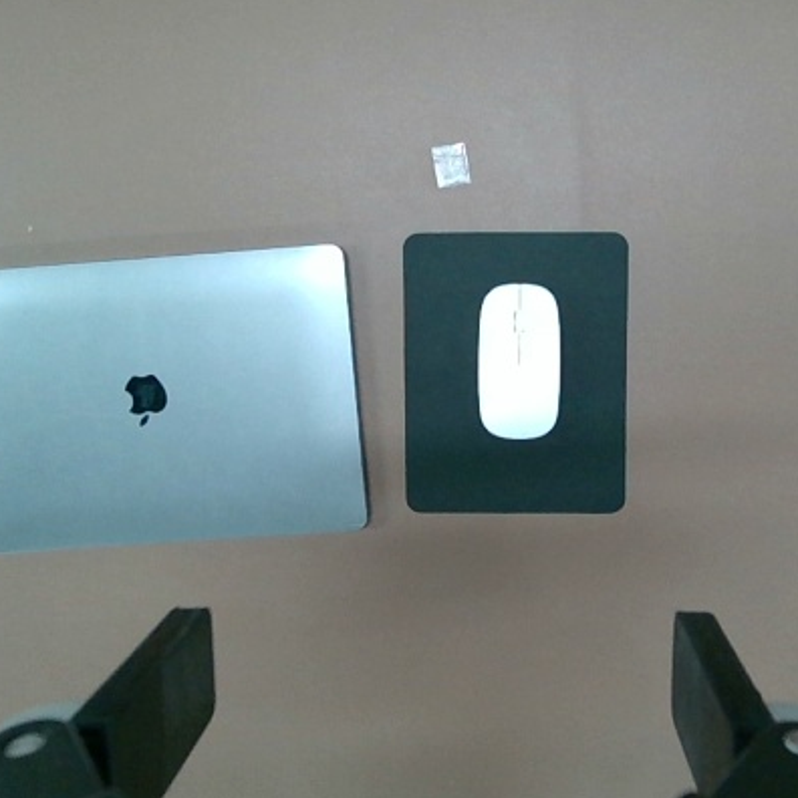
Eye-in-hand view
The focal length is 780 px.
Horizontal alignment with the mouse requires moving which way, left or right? right
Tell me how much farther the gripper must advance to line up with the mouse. 404 mm
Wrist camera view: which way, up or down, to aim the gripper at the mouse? up
